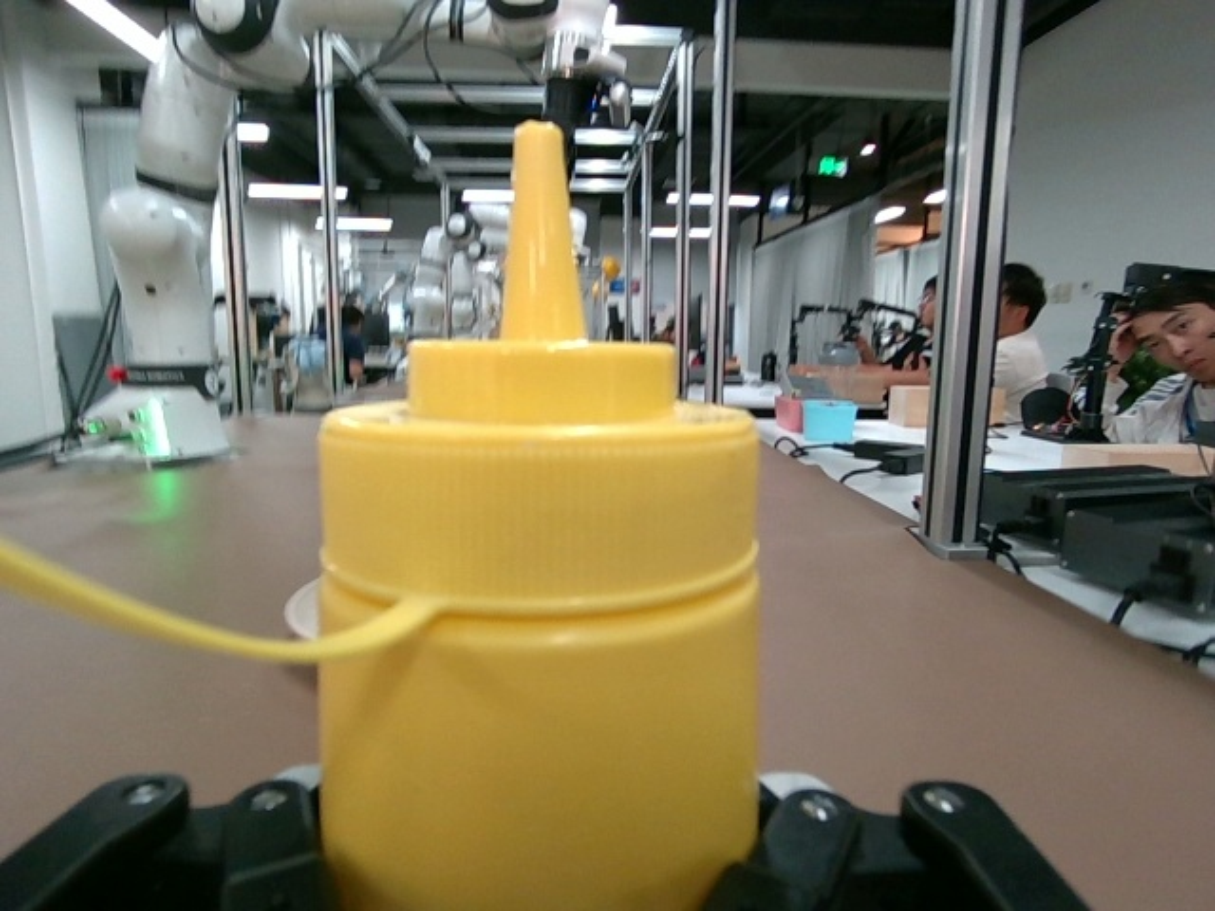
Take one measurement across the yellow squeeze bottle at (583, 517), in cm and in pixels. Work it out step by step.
Real span ≈ 5.3 cm
Endpoints: (323, 517), (752, 517)
Span in the image = 752 − 323 = 429 px
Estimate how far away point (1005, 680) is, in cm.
42.3
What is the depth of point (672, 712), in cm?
8.5
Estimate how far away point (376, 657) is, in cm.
8.3
